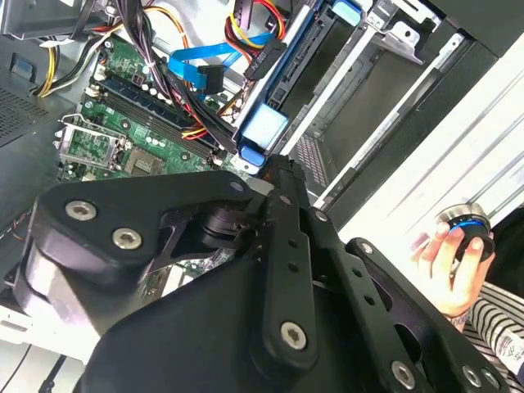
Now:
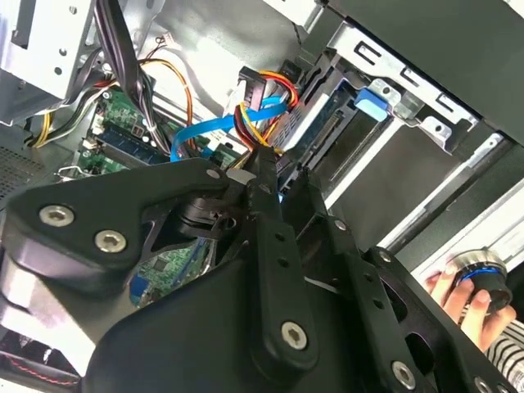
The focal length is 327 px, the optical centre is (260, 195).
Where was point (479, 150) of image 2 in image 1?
[443, 51]
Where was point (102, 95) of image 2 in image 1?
[104, 43]
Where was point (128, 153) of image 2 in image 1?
[129, 98]
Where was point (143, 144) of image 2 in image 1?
[143, 93]
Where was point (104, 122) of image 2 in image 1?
[105, 71]
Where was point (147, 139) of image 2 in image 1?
[147, 87]
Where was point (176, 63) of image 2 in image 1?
[172, 11]
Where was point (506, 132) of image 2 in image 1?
[466, 29]
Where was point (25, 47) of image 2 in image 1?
out of view
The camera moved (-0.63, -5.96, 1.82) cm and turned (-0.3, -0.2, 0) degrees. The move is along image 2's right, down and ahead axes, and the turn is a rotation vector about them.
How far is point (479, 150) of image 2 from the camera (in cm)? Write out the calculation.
Same point in image 1: (443, 51)
Lens distortion: small
Corrected for the turn = (443, 51) rotated by (0.3, 0.2, 0) degrees = (445, 49)
Parallax in y = 49 - 150 = -101 px
Pixels from centre = 49 - 195 = -146 px
Depth = (focal length * move down - pixels from centre * move ahead) / parallax = (327 * (-5.96) - (-146) * 1.82) / (-101) = (-1948.92 - (-265.72)) / (-101) = -1683.2 / (-101) = 16.7 cm
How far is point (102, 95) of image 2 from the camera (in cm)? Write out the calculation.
Same point in image 1: (104, 43)
Lens distortion: small
Corrected for the turn = (104, 43) rotated by (0.3, 0.2, 0) degrees = (105, 41)
Parallax in y = 41 - 95 = -54 px
Pixels from centre = 41 - 195 = -154 px
Depth = (focal length * move down - pixels from centre * move ahead) / parallax = (327 * (-5.96) - (-154) * 1.82) / (-54) = (-1948.92 - (-280.28)) / (-54) = -1668.64 / (-54) = 30.9 cm
